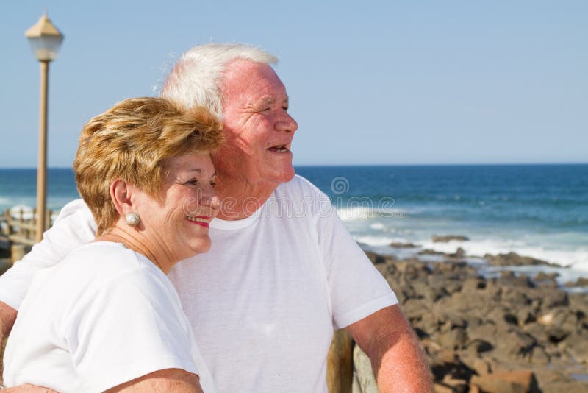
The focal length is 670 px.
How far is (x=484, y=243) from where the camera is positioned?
23625 mm

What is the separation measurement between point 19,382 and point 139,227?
16.1 inches

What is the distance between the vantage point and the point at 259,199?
211 centimetres

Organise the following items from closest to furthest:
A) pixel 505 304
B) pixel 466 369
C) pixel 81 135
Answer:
pixel 81 135
pixel 466 369
pixel 505 304

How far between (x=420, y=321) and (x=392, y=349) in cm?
861

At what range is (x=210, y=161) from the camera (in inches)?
66.1

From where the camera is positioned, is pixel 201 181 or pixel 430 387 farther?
pixel 430 387

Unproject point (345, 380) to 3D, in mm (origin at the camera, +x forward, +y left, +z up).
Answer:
(2826, -215, -774)

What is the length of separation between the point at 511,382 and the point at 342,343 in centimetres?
362

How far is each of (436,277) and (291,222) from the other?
13.8 meters

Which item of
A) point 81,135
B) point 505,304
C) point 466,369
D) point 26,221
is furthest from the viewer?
point 26,221

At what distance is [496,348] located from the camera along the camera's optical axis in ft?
29.9

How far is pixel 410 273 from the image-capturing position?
630 inches

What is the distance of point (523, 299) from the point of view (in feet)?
40.1

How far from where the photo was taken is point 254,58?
82.7 inches

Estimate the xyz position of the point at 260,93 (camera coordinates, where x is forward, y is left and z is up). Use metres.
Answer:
(2.07, 0.10, 0.32)

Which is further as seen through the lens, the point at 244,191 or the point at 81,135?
the point at 244,191

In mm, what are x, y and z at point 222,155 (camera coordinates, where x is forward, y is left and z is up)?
(2084, 222, 126)

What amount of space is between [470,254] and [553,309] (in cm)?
938

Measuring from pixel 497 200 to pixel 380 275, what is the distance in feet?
141

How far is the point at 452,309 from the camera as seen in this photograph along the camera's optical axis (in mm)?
11922

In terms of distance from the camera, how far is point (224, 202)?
2.07 meters
